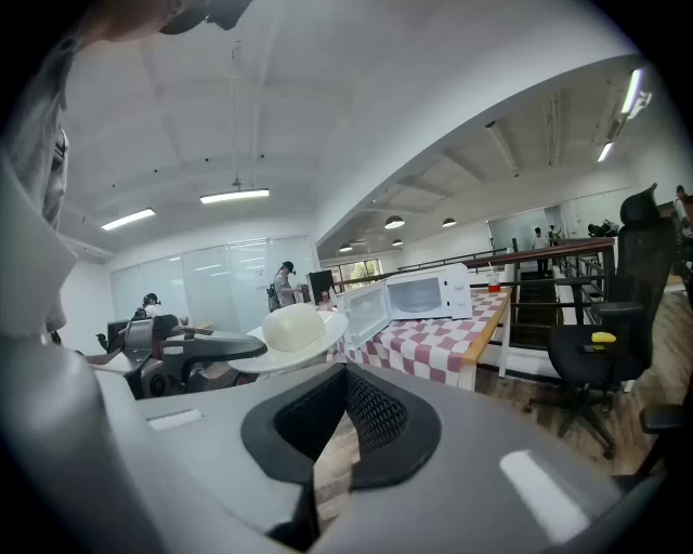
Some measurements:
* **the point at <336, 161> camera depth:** 2732 millimetres
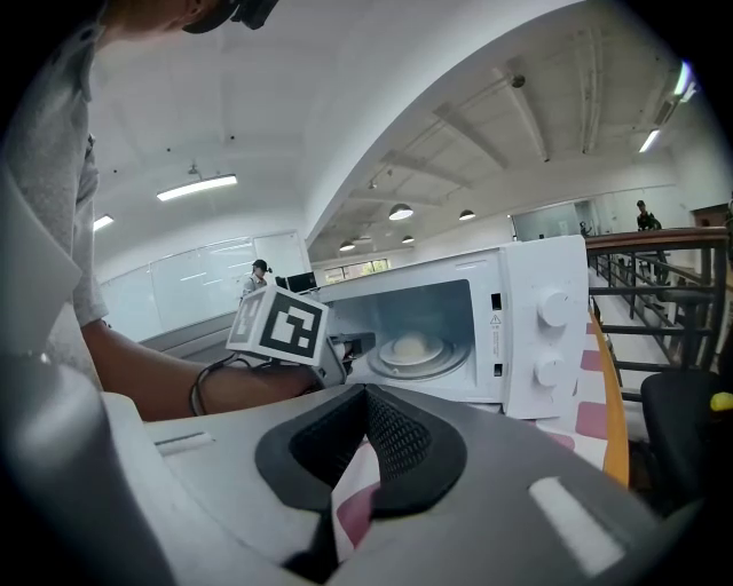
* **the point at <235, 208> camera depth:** 2764 millimetres
